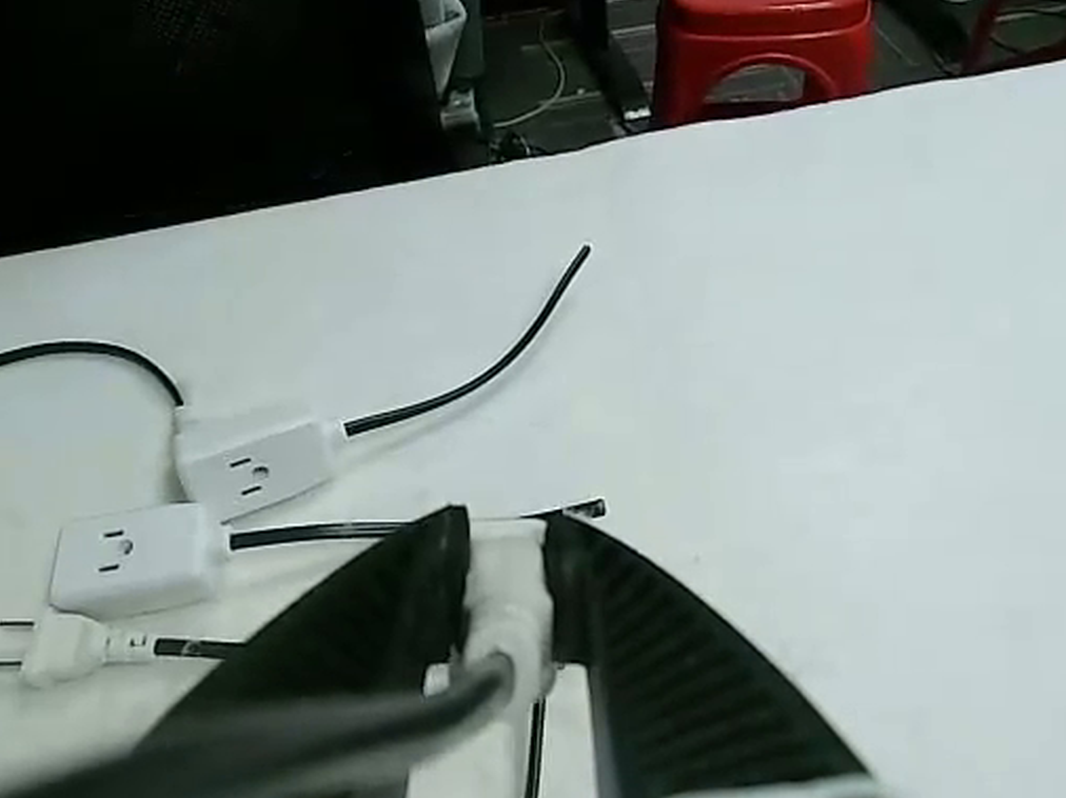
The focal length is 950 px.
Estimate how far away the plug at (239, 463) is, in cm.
31.5
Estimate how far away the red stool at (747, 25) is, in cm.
121.2
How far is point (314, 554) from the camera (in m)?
0.33
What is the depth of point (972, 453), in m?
0.33
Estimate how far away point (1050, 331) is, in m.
0.36
